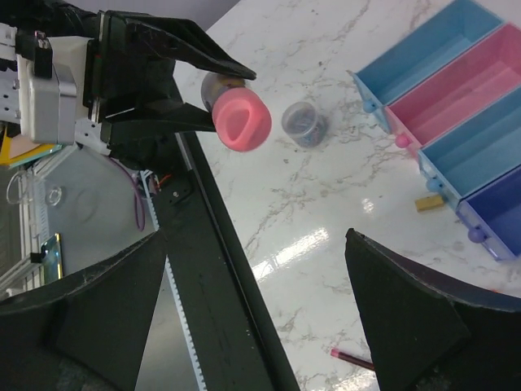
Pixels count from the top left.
The TCP must translate sideways to align with the light blue bin at pixel (478, 151), by 29.3 centimeters right.
Only counting the approach direction, the light blue bin at pixel (478, 151) is forward of the fingertip plane by 23.2 centimeters.
